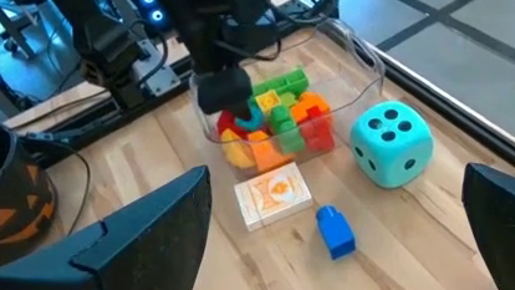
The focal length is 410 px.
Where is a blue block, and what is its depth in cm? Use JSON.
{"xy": [334, 227], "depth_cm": 47.7}
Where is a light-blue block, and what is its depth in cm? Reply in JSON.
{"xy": [389, 135], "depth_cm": 50.1}
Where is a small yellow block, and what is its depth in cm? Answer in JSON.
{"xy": [268, 101], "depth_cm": 61.8}
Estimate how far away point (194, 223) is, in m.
0.092
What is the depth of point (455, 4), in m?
2.279
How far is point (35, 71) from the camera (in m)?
2.401
